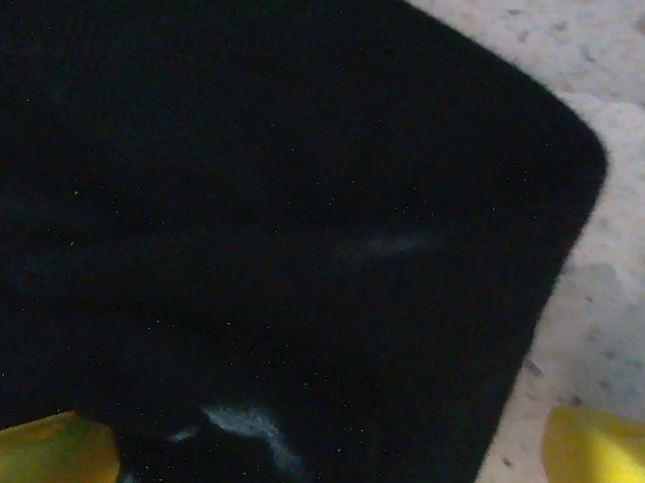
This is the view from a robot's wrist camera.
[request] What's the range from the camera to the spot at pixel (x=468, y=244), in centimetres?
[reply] Maybe 8.8 cm.
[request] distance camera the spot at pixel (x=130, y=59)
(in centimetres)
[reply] 9.5 cm.
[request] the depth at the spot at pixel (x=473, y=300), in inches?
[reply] Maybe 3.5 in.
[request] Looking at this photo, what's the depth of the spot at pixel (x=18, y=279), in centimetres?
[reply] Depth: 10.1 cm.
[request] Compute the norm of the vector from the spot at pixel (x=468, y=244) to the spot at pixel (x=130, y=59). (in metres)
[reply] 0.073 m
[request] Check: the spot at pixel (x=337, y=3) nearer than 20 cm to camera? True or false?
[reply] true
